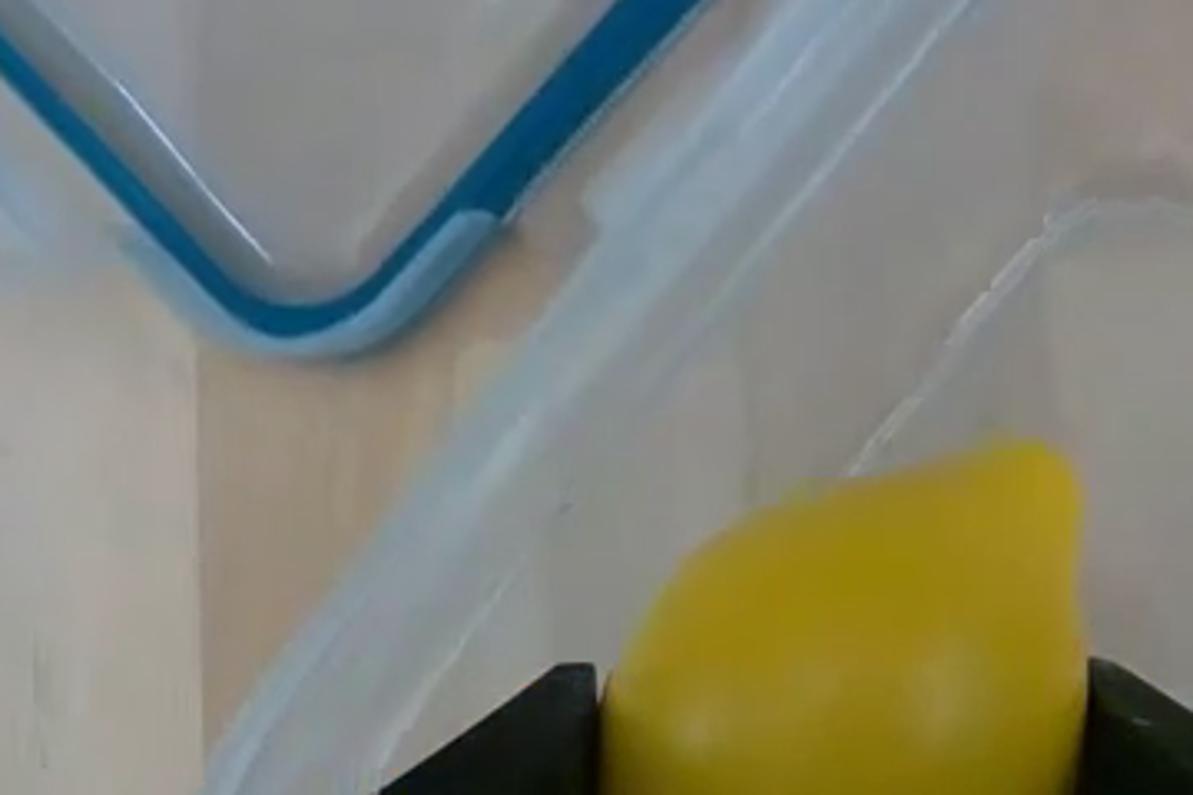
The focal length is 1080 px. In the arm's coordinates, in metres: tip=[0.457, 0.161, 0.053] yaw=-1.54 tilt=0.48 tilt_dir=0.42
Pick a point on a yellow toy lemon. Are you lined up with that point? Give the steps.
Yellow toy lemon: pixel (846, 687)
Where the gripper would land: (834, 715)
Gap right in the image ≈ 0.004 m
Gap up in the image ≈ 0.005 m
Image right, in the arm's axes = (cos(yaw), sin(yaw)) = (cos(-1.54), sin(-1.54)) = (0.031, -1.000)
Image up, in the arm's axes = (-sin(yaw), cos(yaw)) = (1.000, 0.031)
Move = gap right · image right + gap up · image up = 0.004 · (0.031, -1.000) + 0.005 · (1.000, 0.031) = (0.005, -0.004) m
New position = tip + move = (0.457, 0.161) + (0.005, -0.004) = (0.462, 0.157) m
Distance to move = √(0.005² + (-0.004)²) = 0.006 m
Lined up (within 0.02 m)? 0.006 < 0.02, so yes
